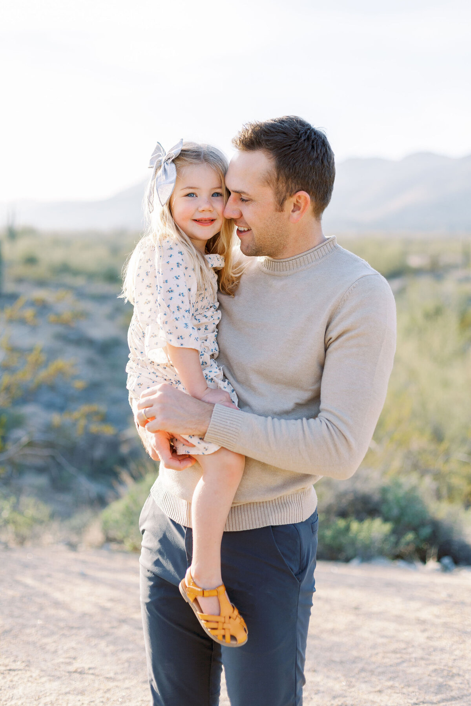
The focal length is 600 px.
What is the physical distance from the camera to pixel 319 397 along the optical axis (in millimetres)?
1893

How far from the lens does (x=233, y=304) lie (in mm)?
2092

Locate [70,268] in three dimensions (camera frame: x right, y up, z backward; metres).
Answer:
(-4.88, 2.51, -17.80)

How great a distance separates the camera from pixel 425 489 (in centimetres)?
689

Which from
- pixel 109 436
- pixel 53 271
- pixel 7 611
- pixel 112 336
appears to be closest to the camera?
pixel 7 611

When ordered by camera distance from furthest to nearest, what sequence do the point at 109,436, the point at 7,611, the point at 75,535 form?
1. the point at 109,436
2. the point at 75,535
3. the point at 7,611

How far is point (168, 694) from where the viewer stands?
6.23 feet

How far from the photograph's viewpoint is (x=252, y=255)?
204cm

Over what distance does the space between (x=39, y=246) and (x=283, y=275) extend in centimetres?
1904

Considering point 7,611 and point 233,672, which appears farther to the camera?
point 7,611

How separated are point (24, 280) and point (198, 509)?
14661mm

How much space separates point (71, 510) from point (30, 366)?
198 cm

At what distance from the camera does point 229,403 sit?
6.18 ft

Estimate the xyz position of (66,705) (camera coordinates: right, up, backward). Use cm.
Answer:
(-80, -167, -284)

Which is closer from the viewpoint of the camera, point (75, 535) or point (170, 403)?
point (170, 403)

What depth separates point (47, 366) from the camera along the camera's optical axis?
34.0 feet

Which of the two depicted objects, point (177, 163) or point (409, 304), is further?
point (409, 304)

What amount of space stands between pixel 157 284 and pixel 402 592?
365 centimetres

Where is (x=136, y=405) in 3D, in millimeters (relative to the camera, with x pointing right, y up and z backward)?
(-336, -179, -2037)

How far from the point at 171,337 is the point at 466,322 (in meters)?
12.6

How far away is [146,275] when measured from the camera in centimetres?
216

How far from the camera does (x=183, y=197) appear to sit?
222 cm

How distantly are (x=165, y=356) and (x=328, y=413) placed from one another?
0.63m
